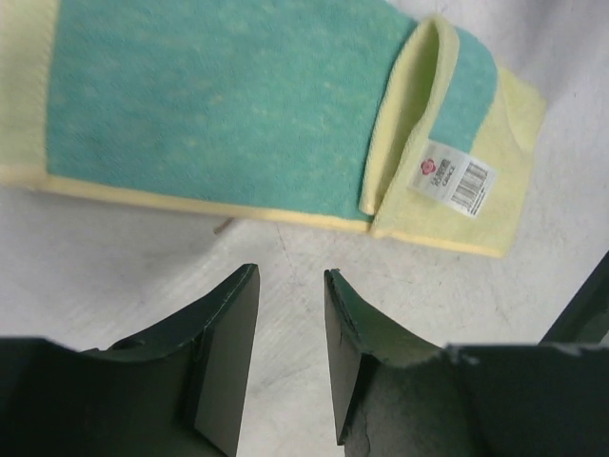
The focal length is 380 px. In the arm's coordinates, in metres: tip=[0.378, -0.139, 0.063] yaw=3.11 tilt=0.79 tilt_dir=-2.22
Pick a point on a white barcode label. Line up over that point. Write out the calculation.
White barcode label: pixel (458, 180)
Going straight down, the gripper lands at: (241, 242)
Offset right in the image ≈ 0.115 m
Offset up in the image ≈ 0.030 m
Image right, in the arm's axes = (cos(yaw), sin(yaw)) = (cos(3.11), sin(3.11)) = (-1.000, 0.032)
Image up, in the arm's axes = (-sin(yaw), cos(yaw)) = (-0.032, -1.000)
Move = offset right × image right + offset up × image up = 0.115 × (-1.000, 0.032) + 0.030 × (-0.032, -1.000) = (-0.116, -0.026) m
New position = tip + move = (0.378, -0.139) + (-0.116, -0.026) = (0.262, -0.165) m
Distance to move = √((-0.116)² + (-0.026)²) = 0.119 m
Lined up to begin with (within 0.02 m)? 0.119 ≥ 0.02, so no
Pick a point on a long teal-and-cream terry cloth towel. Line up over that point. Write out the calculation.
Long teal-and-cream terry cloth towel: pixel (324, 113)
Going straight down, the gripper lands at: (241, 242)
Offset right in the image ≈ 0.048 m
Offset up in the image ≈ 0.065 m
Image right, in the arm's axes = (cos(yaw), sin(yaw)) = (cos(3.11), sin(3.11)) = (-1.000, 0.032)
Image up, in the arm's axes = (-sin(yaw), cos(yaw)) = (-0.032, -1.000)
Move = offset right × image right + offset up × image up = 0.048 × (-1.000, 0.032) + 0.065 × (-0.032, -1.000) = (-0.050, -0.063) m
New position = tip + move = (0.378, -0.139) + (-0.050, -0.063) = (0.328, -0.202) m
Distance to move = √((-0.050)² + (-0.063)²) = 0.080 m
Lined up to begin with (within 0.02 m)? 0.080 ≥ 0.02, so no
